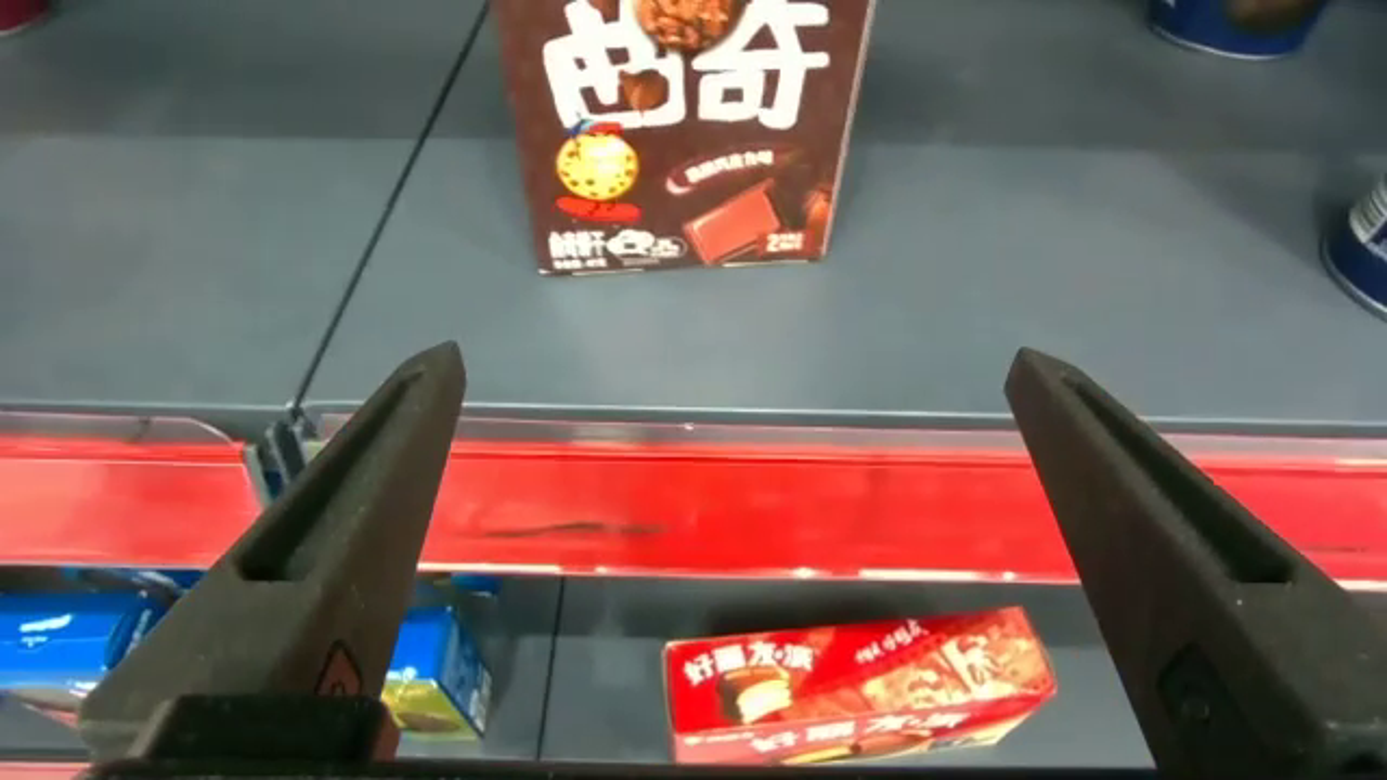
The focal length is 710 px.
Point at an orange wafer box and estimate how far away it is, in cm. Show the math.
Pixel: (926, 683)
Endpoints: (671, 710), (1052, 671)
Apparent size = √((1052 - 671)² + (710 - 671)²) = 383 px
Real size ≈ 24.5 cm
Depth = focal length × real size / apparent size = 710 × 24.5 / 383 = 45.4 cm
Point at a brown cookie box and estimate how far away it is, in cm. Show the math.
Pixel: (705, 83)
Endpoints: (516, 136), (846, 136)
Apparent size = 846 - 516 = 330 px
Real size ≈ 9.0 cm
Depth = focal length × real size / apparent size = 710 × 9.0 / 330 = 19.4 cm
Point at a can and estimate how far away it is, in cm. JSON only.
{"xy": [1355, 245], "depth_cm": 22.0}
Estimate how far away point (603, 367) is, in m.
0.203
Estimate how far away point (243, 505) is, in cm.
19.7
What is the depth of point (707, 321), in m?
0.214
